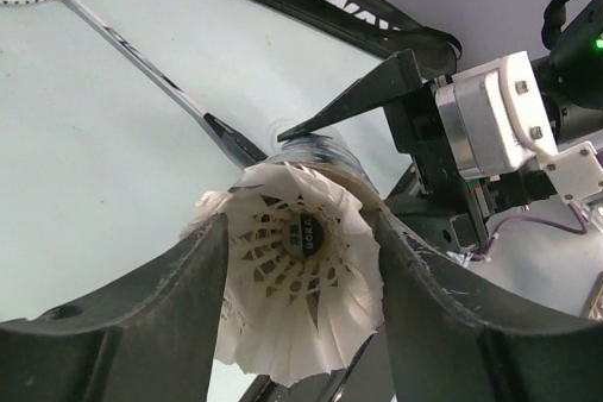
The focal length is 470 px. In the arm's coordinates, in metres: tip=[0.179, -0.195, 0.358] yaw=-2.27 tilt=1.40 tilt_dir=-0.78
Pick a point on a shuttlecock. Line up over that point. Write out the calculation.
Shuttlecock: pixel (301, 307)
Going straight down, the gripper lands at: (280, 239)
Error right in the image ≈ 0.009 m
Error up in the image ≈ -0.023 m
Image right, in the arm's axes = (cos(yaw), sin(yaw)) = (cos(-2.27), sin(-2.27)) = (-0.644, -0.765)
Image up, in the arm's axes = (-sin(yaw), cos(yaw)) = (0.765, -0.644)
Move = error right * image right + error up * image up = 0.009 * (-0.644, -0.765) + (-0.023) * (0.765, -0.644) = (-0.023, 0.008) m
Goal = tip + move = (0.179, -0.195) + (-0.023, 0.008) = (0.156, -0.187) m
Distance to move = sqrt((-0.023)^2 + 0.008^2) = 0.024 m
Lined up before the move (within 0.02 m)? 0.024 >= 0.02, so no
